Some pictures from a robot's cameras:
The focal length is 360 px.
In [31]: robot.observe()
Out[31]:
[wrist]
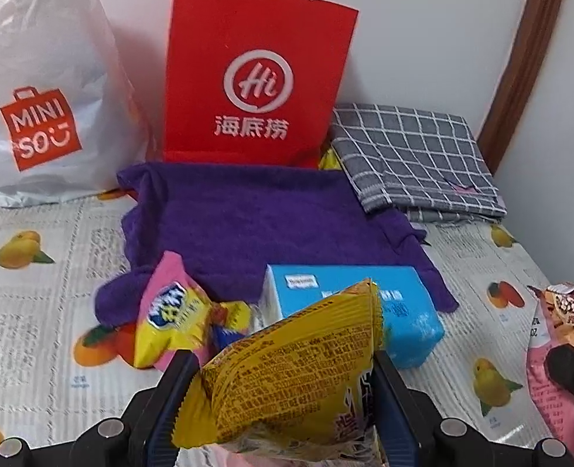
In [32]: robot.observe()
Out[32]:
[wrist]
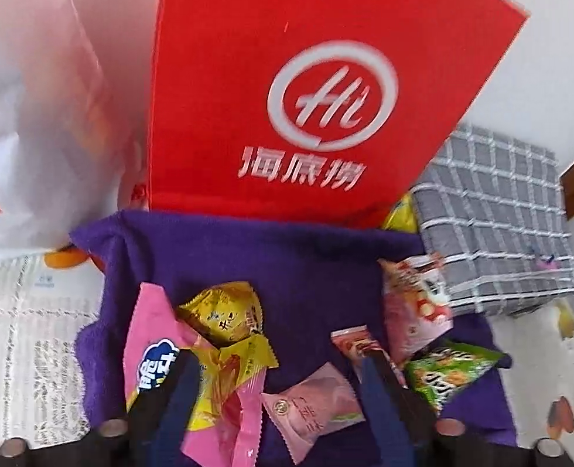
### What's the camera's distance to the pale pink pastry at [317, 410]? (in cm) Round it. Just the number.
22

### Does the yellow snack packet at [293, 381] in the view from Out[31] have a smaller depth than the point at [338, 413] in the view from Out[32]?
Yes

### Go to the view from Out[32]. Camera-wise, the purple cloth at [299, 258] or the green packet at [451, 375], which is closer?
green packet

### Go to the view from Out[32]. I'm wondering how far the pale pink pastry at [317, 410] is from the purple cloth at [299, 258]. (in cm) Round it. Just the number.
13

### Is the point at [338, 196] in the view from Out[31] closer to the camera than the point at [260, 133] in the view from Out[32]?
No

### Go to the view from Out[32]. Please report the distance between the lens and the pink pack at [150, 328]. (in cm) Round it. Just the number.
19

